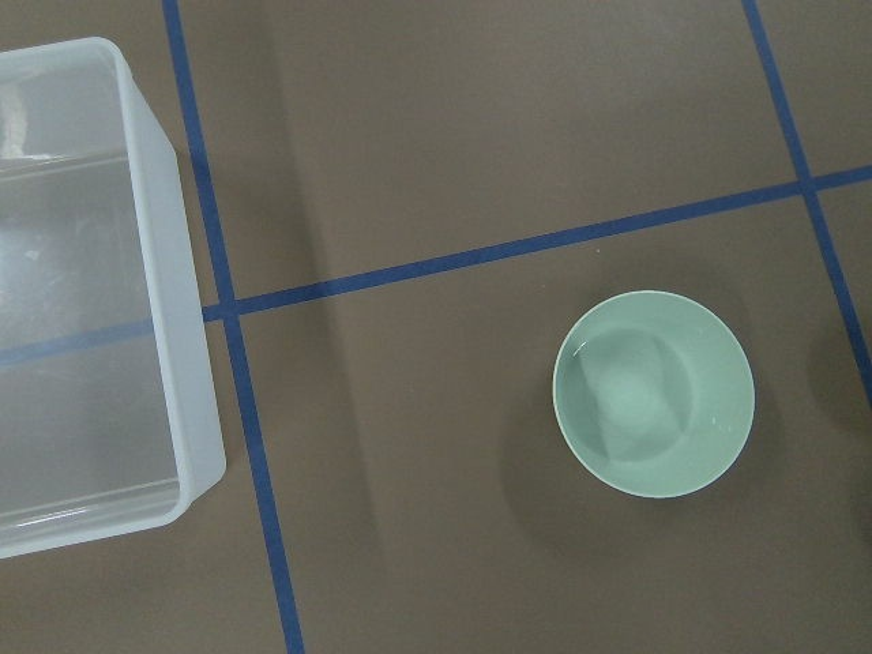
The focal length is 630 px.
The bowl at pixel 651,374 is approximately 0.115 meters in width.
